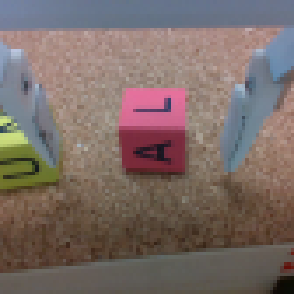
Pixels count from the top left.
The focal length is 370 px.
Q: If the pink block located at 152,120 is tapped gently on its left side as the camera sees it, so it shifts a bit, are the yellow block located at 19,166 and the pink block located at 152,120 further apart or closer together afterwards?
A: further apart
Q: If you traced a finger across the picture starting from its right side, would it hit the yellow block located at 19,166 after the pink block located at 152,120?
A: yes
